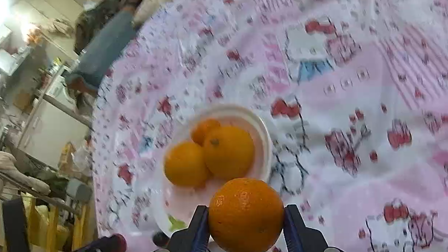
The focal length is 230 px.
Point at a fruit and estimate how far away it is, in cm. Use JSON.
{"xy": [246, 210], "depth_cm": 10.5}
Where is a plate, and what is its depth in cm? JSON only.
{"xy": [173, 204], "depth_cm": 31.0}
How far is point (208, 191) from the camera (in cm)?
29.7
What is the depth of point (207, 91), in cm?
36.0
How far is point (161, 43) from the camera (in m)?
0.553
